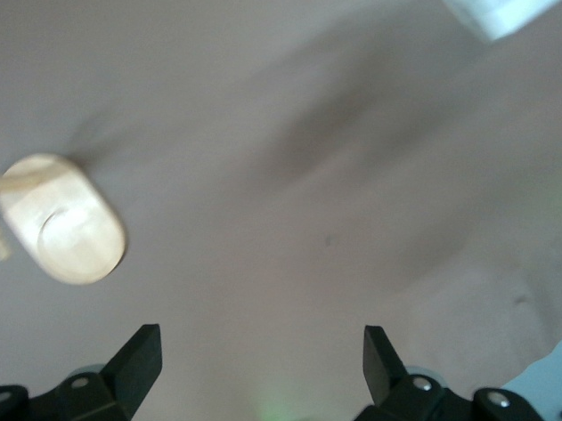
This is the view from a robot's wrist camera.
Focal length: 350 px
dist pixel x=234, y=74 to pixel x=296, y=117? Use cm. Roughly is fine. 12
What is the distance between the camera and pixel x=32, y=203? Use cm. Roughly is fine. 54
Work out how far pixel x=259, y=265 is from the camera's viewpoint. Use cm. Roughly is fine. 63
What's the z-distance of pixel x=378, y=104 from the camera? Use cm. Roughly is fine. 62
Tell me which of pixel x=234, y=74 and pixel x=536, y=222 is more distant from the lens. pixel x=536, y=222
